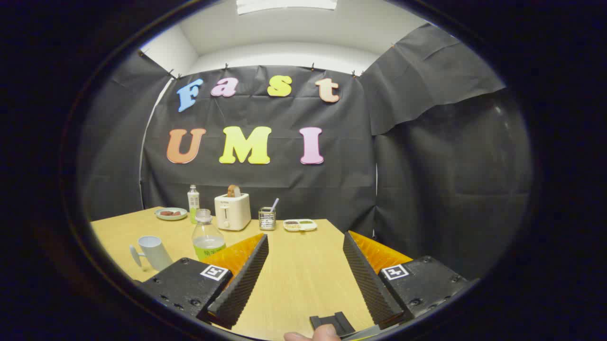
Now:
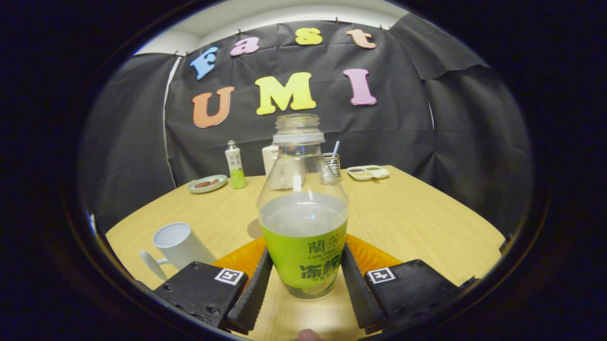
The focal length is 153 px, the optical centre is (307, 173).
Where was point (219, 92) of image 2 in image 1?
[192, 131]
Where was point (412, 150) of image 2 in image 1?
[352, 205]
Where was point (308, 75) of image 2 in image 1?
[269, 130]
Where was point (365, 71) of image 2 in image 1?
[319, 130]
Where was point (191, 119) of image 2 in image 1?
[165, 151]
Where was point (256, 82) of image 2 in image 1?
[224, 130]
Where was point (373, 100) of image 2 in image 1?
[321, 160]
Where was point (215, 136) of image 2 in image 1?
[182, 173]
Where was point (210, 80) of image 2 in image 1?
[188, 116]
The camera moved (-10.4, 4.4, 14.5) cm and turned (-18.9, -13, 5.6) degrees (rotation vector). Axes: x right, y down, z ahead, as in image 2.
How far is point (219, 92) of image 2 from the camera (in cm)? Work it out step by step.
In image 1: (192, 131)
Lens distortion: too large to triangulate
Estimated depth ~ 70.5 cm
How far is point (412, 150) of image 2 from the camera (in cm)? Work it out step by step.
In image 1: (352, 205)
Lens distortion: too large to triangulate
Estimated depth ~ 71.9 cm
